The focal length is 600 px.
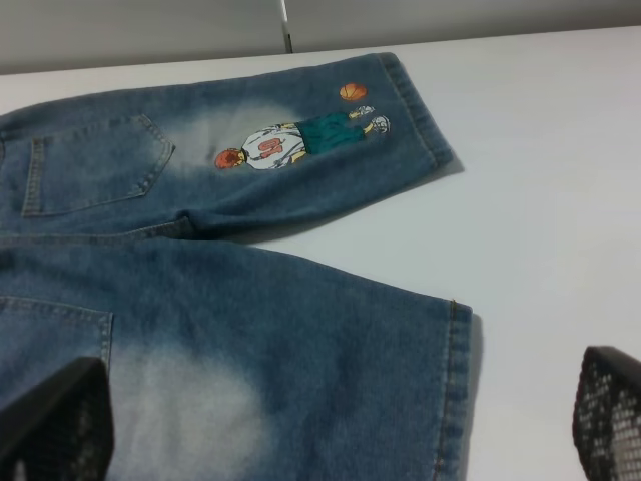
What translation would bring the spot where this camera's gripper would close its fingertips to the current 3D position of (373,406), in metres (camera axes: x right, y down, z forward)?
(0.030, 0.074, 0.272)

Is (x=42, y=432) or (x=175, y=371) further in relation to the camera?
(x=175, y=371)

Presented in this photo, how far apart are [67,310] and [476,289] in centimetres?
30.8

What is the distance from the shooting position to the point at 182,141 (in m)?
0.579

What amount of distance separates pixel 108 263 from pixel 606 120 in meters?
0.443

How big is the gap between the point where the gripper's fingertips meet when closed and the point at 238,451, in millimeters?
287

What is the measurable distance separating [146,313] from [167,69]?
0.334m

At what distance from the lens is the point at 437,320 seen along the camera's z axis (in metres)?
0.424

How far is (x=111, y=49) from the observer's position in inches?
26.88

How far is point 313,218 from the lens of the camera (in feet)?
1.647

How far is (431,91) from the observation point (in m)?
0.600

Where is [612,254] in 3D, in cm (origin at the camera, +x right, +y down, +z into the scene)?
(21.4, 0.7, 44.6)

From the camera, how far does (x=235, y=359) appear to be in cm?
42.6

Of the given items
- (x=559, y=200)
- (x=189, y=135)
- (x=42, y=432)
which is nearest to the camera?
(x=42, y=432)

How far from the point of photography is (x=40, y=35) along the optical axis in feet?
2.189

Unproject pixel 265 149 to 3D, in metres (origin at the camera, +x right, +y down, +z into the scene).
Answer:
(-0.050, -0.088, 0.559)

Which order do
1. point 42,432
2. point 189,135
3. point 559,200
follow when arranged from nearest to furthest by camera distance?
1. point 42,432
2. point 559,200
3. point 189,135

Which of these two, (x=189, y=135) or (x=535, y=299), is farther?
(x=189, y=135)

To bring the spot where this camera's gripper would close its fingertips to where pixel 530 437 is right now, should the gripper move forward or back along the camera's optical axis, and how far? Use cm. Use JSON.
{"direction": "forward", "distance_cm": 24.7}

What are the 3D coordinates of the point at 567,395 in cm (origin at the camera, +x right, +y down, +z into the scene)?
(15.5, 9.4, 38.0)

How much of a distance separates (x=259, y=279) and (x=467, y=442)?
19.0 centimetres

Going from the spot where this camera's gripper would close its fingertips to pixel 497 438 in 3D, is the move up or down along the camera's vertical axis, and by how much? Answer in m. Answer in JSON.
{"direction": "down", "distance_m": 0.087}

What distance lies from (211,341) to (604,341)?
0.268 metres

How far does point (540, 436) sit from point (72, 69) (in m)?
0.616

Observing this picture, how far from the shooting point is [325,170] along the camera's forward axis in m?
0.527

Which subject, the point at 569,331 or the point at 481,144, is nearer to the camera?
the point at 569,331

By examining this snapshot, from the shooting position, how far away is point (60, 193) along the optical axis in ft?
1.792
